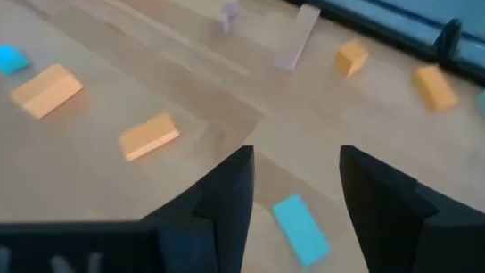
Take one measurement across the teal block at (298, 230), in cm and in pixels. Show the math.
True size ≈ 3.1 cm
Opposite edges: (287, 238), (315, 221)
Size in the image = √((315 - 287)² + (238 - 221)²) = 33 px
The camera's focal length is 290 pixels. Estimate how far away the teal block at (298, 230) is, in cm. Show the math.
Distance = focal length × true size / size in the image = 290 × 3.1 / 33 = 27.2 cm
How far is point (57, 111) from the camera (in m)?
0.353
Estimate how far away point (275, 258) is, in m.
0.277
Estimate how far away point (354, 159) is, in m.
0.097
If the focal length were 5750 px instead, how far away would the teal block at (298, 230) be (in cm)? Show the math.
Distance = focal length × true size / size in the image = 5750 × 3.1 / 33 = 540.2 cm
